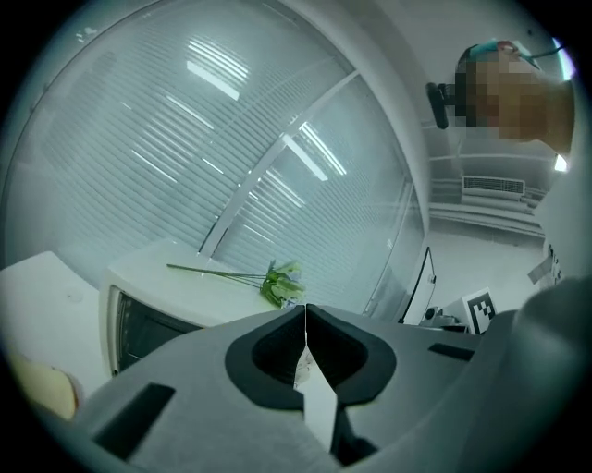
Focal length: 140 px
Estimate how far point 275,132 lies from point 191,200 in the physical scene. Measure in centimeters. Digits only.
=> 34.8
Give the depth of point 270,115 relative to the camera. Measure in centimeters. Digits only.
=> 38.9
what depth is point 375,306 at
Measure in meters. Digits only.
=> 1.025
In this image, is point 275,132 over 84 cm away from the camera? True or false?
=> False.
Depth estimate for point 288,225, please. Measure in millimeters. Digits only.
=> 511
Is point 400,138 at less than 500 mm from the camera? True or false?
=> False.
